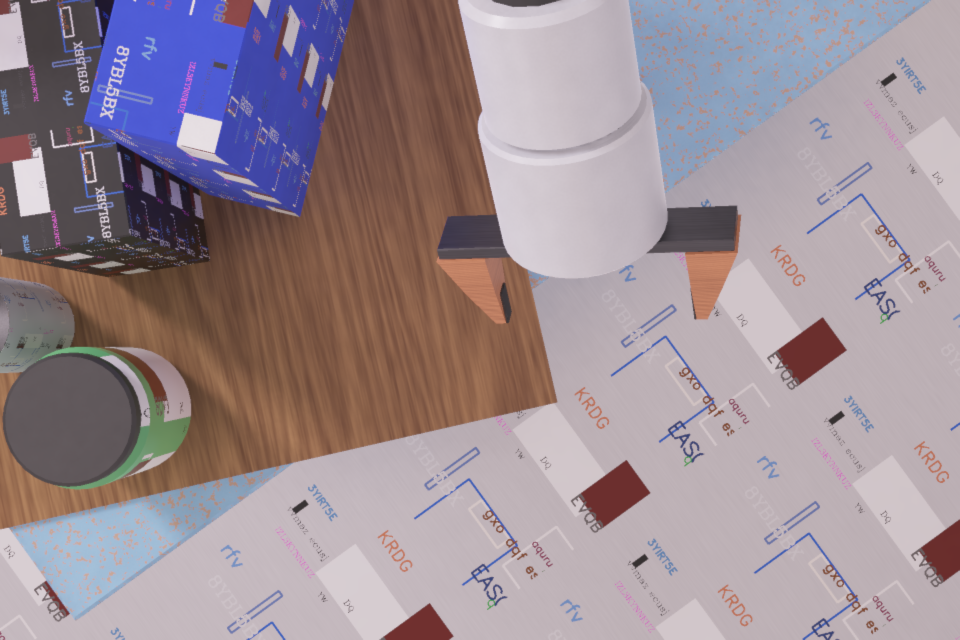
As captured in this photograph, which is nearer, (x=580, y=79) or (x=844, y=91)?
(x=580, y=79)

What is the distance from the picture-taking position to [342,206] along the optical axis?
913mm

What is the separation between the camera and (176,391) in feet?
2.858

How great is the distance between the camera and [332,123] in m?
0.914

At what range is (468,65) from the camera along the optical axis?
91.5 centimetres

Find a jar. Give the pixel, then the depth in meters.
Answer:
(95, 415), 0.774 meters

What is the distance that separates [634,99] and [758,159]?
1.248 meters

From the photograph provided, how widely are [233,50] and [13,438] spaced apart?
0.862 ft

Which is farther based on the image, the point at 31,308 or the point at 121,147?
the point at 31,308

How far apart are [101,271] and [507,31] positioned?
1.295 feet

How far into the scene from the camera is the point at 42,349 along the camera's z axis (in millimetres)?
854

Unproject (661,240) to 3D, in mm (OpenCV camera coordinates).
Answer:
(75, -33, 630)

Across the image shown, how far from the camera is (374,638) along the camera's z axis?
1793mm

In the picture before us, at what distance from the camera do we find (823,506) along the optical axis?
70.65 inches

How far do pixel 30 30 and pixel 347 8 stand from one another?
0.232m

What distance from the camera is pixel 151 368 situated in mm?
843

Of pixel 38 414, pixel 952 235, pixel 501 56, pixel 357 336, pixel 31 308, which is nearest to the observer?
pixel 501 56

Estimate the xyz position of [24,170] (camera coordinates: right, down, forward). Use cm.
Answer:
(-21.2, -7.0, 71.0)
